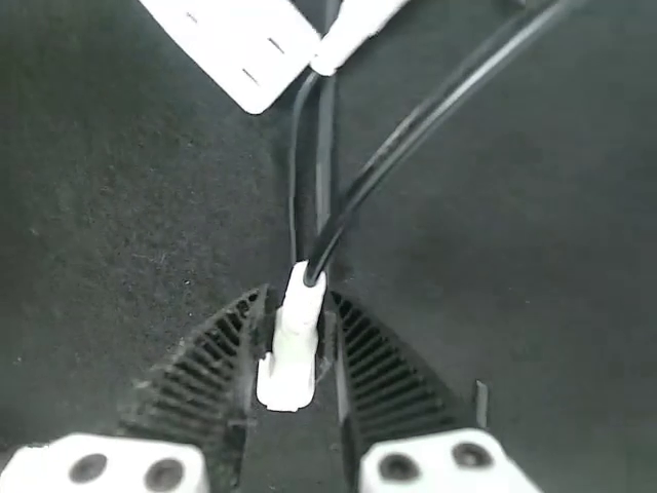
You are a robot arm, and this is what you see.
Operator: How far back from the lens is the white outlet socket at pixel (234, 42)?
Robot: Around 14.2 cm.
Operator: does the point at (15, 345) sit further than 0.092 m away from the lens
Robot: Yes.
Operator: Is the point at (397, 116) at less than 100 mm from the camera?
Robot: No.
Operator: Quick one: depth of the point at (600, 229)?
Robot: Around 18.6 cm.
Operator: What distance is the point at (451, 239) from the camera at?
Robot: Around 19.1 cm.
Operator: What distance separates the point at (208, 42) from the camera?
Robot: Around 14.2 cm.
